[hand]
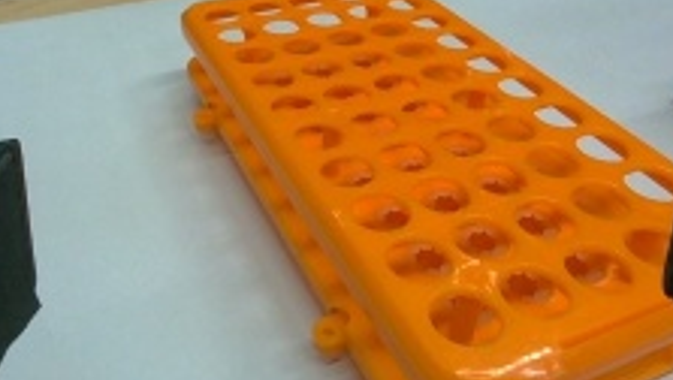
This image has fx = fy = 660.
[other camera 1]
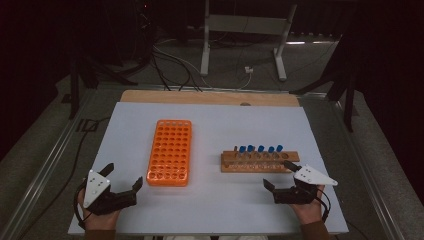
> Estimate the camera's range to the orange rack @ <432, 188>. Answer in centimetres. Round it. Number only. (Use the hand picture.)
22
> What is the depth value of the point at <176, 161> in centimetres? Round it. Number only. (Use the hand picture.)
30
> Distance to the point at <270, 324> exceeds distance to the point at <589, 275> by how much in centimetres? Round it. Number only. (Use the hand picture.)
3
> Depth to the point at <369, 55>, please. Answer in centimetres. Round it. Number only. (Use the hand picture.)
29
